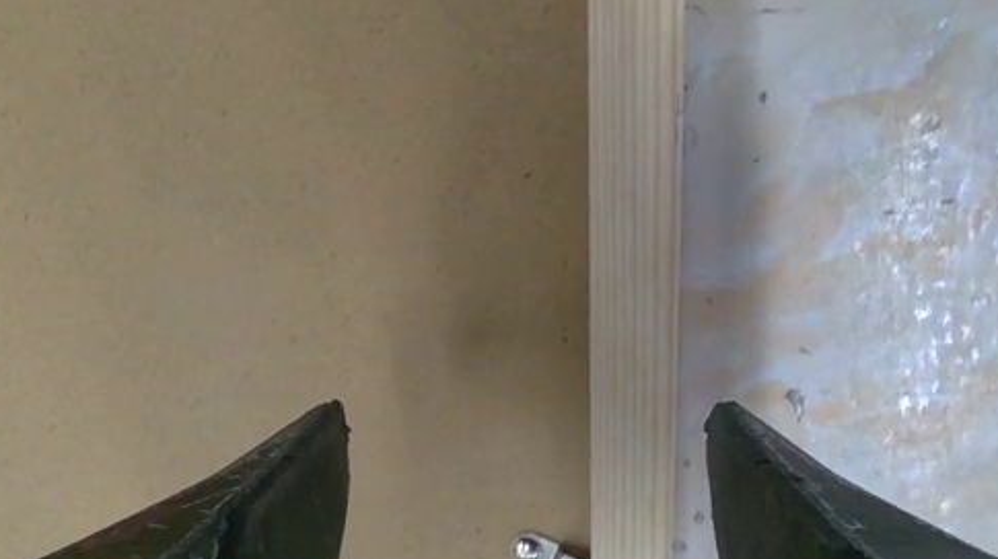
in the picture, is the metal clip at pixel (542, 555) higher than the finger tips No.
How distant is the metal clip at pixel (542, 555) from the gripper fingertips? My estimate: 5.5 centimeters.
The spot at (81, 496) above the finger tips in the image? No.
